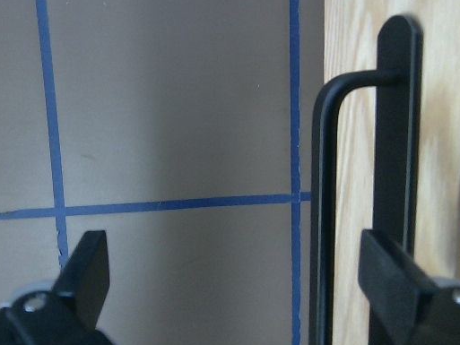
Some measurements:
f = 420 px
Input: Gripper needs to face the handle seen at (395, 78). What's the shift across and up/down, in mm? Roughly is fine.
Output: Right: 73 millimetres / up: 59 millimetres
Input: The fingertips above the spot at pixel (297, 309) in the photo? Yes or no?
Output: Yes
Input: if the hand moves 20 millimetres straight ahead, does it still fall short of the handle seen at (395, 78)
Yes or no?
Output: Yes
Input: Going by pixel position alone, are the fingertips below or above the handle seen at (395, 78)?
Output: Below
